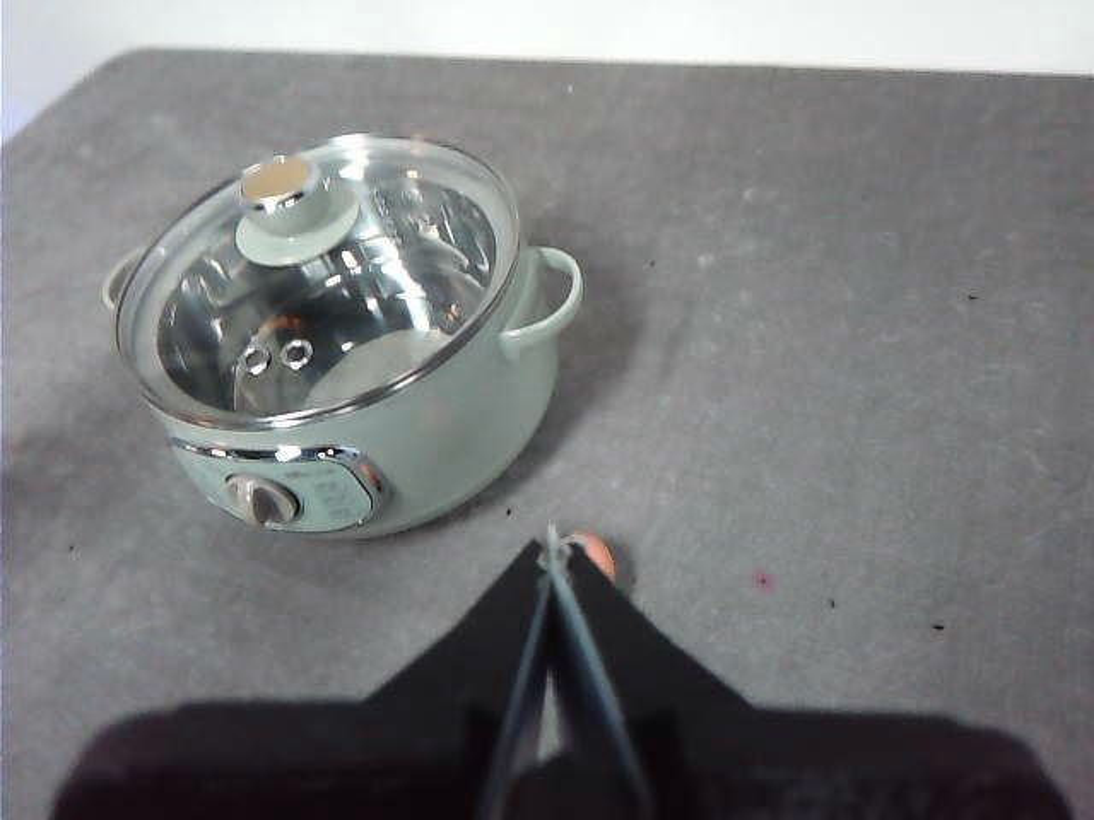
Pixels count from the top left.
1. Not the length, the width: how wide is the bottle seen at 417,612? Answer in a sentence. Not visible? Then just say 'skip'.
skip
